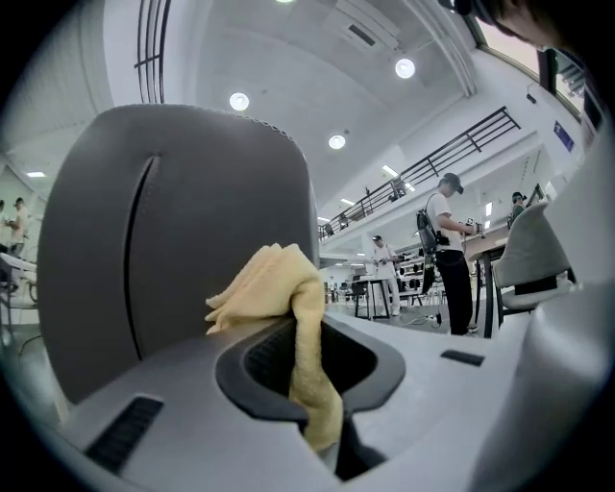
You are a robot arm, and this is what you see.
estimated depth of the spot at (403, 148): 389 cm
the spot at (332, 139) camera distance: 398 cm
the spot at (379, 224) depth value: 414 cm
